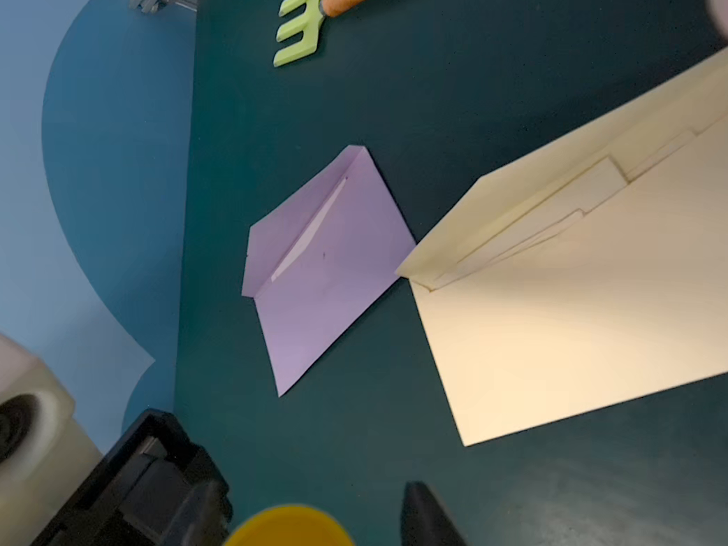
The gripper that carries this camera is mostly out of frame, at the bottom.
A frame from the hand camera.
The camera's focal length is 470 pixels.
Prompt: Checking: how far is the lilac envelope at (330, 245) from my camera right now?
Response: 0.429m

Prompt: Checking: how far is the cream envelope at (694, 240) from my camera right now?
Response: 0.216m

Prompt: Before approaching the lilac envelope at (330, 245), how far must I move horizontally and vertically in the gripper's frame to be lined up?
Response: right 0.019m and down 0.103m

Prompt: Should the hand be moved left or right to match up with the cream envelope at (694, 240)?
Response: right

